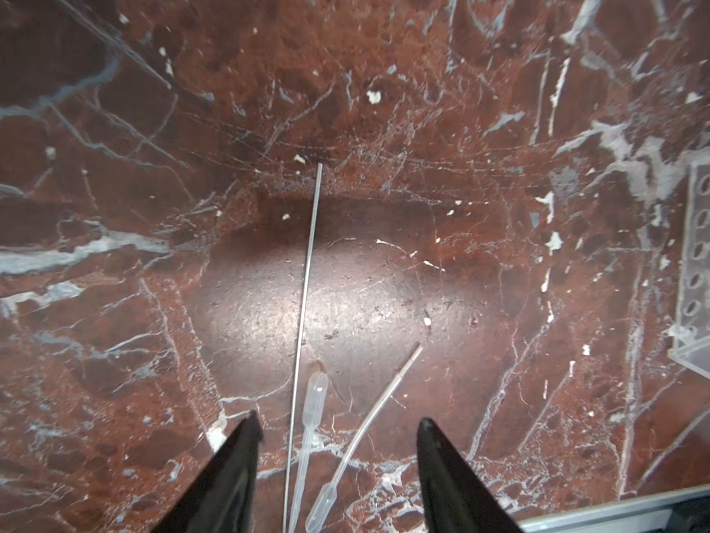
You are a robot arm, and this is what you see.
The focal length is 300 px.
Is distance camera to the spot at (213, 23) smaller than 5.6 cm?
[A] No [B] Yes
A
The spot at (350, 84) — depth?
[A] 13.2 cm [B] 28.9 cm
A
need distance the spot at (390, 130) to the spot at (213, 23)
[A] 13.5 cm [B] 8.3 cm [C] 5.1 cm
B
